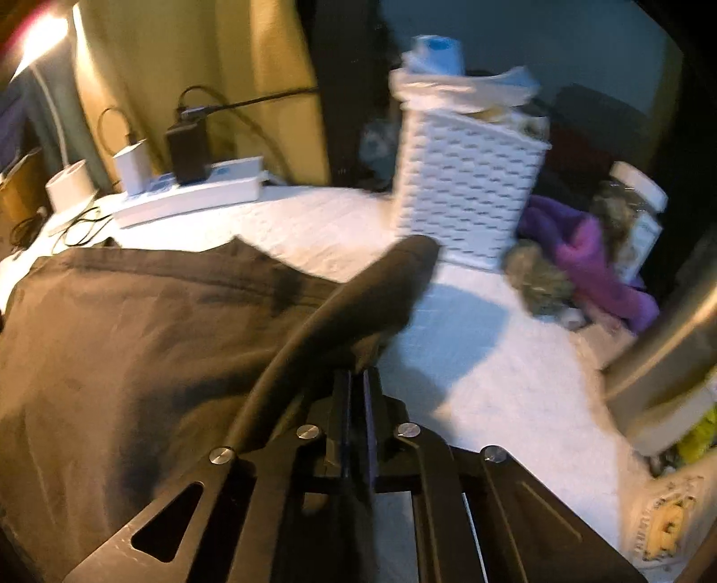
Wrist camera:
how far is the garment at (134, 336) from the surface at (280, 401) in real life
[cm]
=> 11.0
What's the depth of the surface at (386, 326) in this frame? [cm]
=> 13.5
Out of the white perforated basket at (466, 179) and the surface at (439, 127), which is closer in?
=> surface at (439, 127)
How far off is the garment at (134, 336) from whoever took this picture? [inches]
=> 5.2
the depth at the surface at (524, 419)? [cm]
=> 13.3
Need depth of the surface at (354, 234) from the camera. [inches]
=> 8.9
